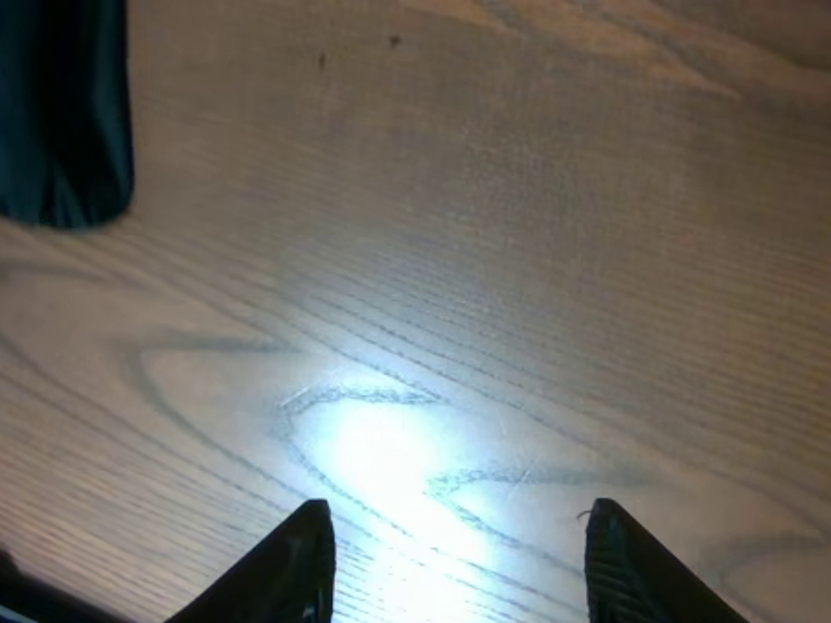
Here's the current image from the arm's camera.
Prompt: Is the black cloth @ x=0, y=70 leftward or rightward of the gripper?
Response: Going by the photo, left.

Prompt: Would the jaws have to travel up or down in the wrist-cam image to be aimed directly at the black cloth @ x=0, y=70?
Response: The answer is up.

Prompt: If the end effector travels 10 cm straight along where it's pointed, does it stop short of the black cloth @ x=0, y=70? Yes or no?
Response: yes

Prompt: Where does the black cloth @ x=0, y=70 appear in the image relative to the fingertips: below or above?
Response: The black cloth @ x=0, y=70 appears above the fingertips in the image.

